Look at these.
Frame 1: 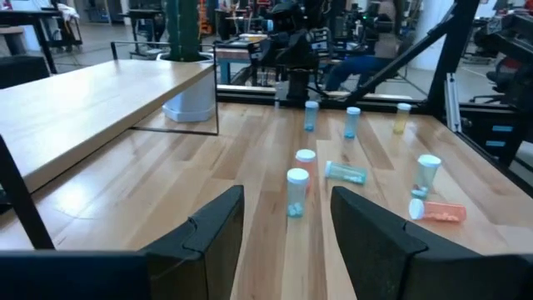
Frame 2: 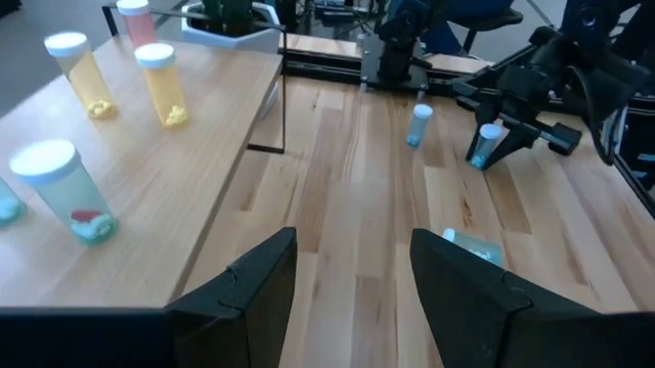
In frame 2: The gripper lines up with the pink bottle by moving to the left.
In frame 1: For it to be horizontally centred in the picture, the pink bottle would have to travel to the left.
